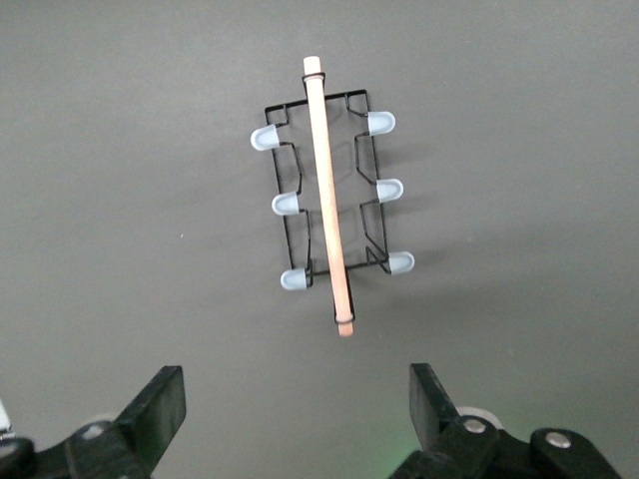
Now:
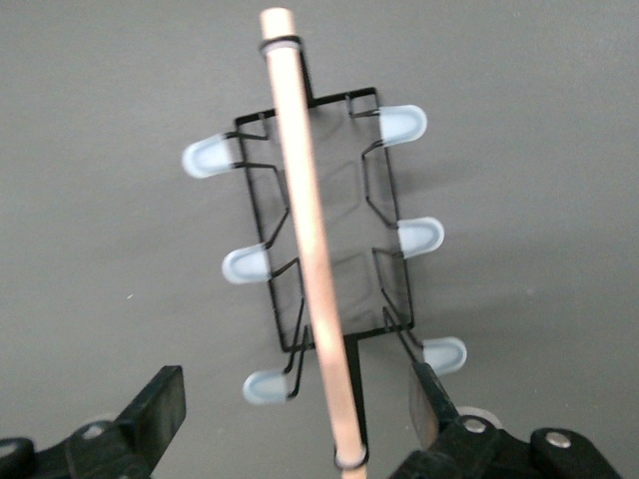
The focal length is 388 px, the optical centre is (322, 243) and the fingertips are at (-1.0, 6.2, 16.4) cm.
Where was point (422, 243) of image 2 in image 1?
[391, 194]
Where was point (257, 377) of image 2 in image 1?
[287, 274]
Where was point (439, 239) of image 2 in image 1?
[400, 191]
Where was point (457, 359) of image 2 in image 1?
[408, 265]
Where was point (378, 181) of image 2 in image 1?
[366, 156]
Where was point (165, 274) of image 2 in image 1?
[209, 220]
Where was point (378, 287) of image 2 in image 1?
[363, 232]
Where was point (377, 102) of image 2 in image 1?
[367, 100]
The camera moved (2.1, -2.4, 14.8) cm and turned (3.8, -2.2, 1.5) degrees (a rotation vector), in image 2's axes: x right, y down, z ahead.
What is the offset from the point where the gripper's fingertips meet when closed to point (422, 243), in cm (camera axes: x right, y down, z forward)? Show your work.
In image 1: (391, 194)
Lens distortion: small
Corrected for the turn = (391, 194) rotated by (-3.8, 2.2, -1.5) degrees = (405, 218)
Shift in y = 218 - 243 = -25 px
Pixels from centre = 218 - 243 = -25 px
Depth = (focal length · move down - pixels from centre · move ahead) / shift = (388 · (-2.4) - (-25) · 14.8) / (-25) = (-931.2 - (-370)) / (-25) = -561.2 / (-25) = 22.4 cm
Right of the camera = (x - centre x) · depth / focal length = (422 - 322) · 22.4 / 388 = 5.8 cm
Down from the camera = (y - centre y) · depth / focal length = (243 - 243) · 22.4 / 388 = 0.0 cm
From the fingertips = (right, down, depth) - fingertips = (5.8, 0.0, 22.4) - (-1.0, 6.2, 16.4) = (6.8, -6.2, 6.0) cm
Would closing now pinch that exact spot? no
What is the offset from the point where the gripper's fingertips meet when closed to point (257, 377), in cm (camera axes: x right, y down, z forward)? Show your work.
In image 1: (287, 274)
Lens distortion: small
Corrected for the turn = (287, 274) rotated by (-3.8, 2.2, -1.5) degrees = (303, 301)
Shift in y = 301 - 377 = -76 px
Pixels from centre = 301 - 243 = 58 px
Depth = (focal length · move down - pixels from centre · move ahead) / shift = (388 · (-2.4) - 58 · 14.8) / (-76) = (-931.2 - 858.4) / (-76) = -1789.6 / (-76) = 23.5 cm
Right of the camera = (x - centre x) · depth / focal length = (257 - 322) · 23.5 / 388 = -3.9 cm
Down from the camera = (y - centre y) · depth / focal length = (377 - 243) · 23.5 / 388 = 8.1 cm
From the fingertips = (right, down, depth) - fingertips = (-3.9, 8.1, 23.5) - (-1.0, 6.2, 16.4) = (-2.9, 1.9, 7.1) cm
Would closing now pinch that exact spot? no
